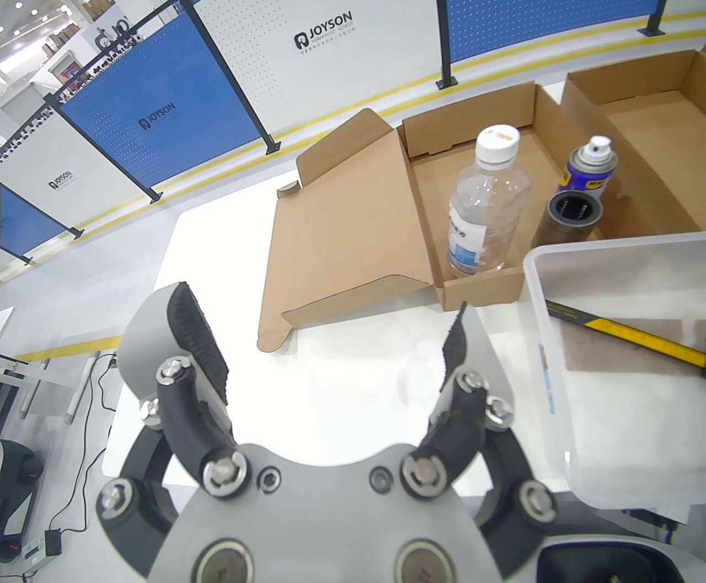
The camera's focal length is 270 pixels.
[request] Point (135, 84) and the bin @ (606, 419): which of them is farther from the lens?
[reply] I'd go with point (135, 84).
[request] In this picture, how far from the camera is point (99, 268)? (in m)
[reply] 2.393 m from the camera.
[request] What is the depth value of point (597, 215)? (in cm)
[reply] Roughly 24.7 cm from the viewpoint.
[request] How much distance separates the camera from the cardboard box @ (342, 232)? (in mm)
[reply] It's about 408 mm away.
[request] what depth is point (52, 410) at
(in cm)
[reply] About 156.8 cm from the camera.
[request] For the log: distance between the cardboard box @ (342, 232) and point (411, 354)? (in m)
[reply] It comes to 0.206 m.
